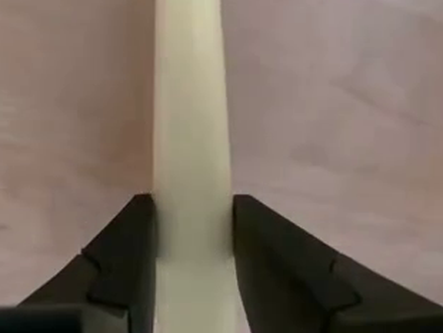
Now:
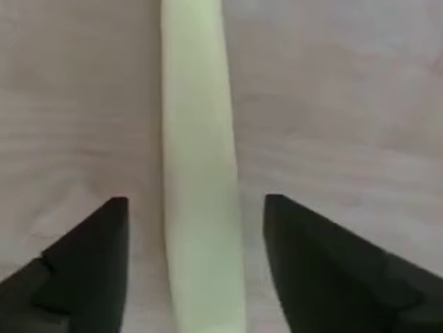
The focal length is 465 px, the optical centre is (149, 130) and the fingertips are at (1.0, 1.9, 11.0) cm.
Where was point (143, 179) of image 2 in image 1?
[62, 176]
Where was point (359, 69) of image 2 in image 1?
[275, 83]
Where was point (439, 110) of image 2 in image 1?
[344, 127]
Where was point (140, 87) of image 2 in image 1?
[57, 83]
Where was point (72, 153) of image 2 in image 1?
out of view
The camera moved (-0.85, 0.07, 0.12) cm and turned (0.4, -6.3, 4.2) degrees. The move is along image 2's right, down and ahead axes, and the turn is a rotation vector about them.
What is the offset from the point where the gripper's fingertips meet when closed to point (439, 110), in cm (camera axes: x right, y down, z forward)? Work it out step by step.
In image 1: (344, 127)
Lens distortion: small
With the camera's turn undone = (344, 127) rotated by (-0.4, 6.3, -4.2) degrees = (407, 113)
Disparity in x = 407 − 439 = -32 px
Pixels from centre = 407 − 149 = 258 px
Depth = (focal length × move right − pixels from centre × move ahead) ÷ disparity = (465 × (-0.85) − 258 × 0.12) ÷ (-32) = (-395.25 − 30.96) ÷ (-32) = -426.21 ÷ (-32) = 13.3 cm
Right of the camera = (x − centre x) × depth ÷ focal length = (439 − 149) × 13.3 ÷ 465 = 8.3 cm
Down from the camera = (y − centre y) × depth ÷ focal length = (110 − 130) × 13.3 ÷ 465 = -0.6 cm
From the fingertips = (right, down, depth) − fingertips = (8.3, -0.6, 13.3) − (1.0, 1.9, 11.0) = (7.3, -2.5, 2.3) cm
Between the fingers? no
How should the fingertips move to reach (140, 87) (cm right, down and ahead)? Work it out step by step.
In image 1: (57, 83)
Lens distortion: small
With the camera's turn undone = (57, 83) rotated by (-0.4, 6.3, -4.2) degrees = (106, 92)
Disparity in x = 106 − 140 = -34 px
Pixels from centre = 106 − 149 = -43 px
Depth = (focal length × move right − pixels from centre × move ahead) ÷ disparity = (465 × (-0.85) − (-43) × 0.12) ÷ (-34) = (-395.25 − (-5.16)) ÷ (-34) = -390.09 ÷ (-34) = 11.5 cm
Right of the camera = (x − centre x) × depth ÷ focal length = (140 − 149) × 11.5 ÷ 465 = -0.2 cm
Down from the camera = (y − centre y) × depth ÷ focal length = (87 − 130) × 11.5 ÷ 465 = -1.1 cm
From the fingertips = (right, down, depth) − fingertips = (-0.2, -1.1, 11.5) − (1.0, 1.9, 11.0) = (-1.2, -3.0, 0.5) cm
Between the fingers? no
